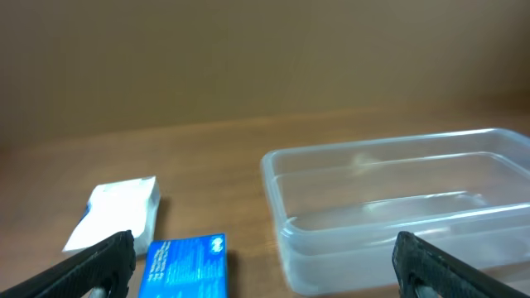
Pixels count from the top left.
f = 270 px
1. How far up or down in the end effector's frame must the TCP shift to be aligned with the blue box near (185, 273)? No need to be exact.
Move 15 cm down.
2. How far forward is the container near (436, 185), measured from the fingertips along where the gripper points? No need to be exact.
About 24 cm.
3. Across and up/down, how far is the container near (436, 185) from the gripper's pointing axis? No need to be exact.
You'd move 24 cm right and 14 cm down.
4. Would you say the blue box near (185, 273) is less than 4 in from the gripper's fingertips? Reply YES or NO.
NO
